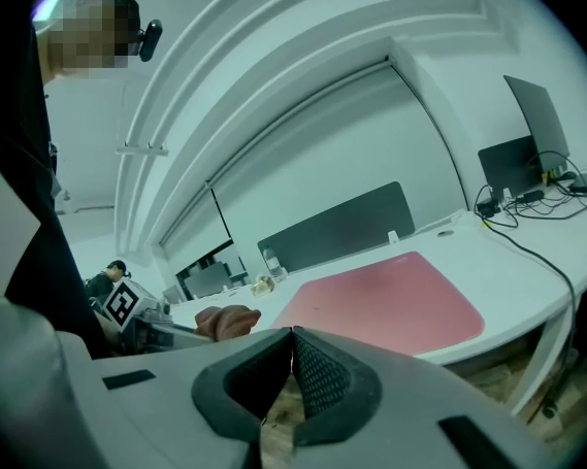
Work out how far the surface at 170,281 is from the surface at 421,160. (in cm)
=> ~329.9 centimeters
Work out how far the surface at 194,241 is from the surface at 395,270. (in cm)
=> ~200.8 centimeters
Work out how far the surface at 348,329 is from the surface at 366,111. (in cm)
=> ~113.8 centimeters
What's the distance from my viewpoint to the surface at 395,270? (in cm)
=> ~39.7 centimeters
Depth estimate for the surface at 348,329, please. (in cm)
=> ~26.0 centimeters
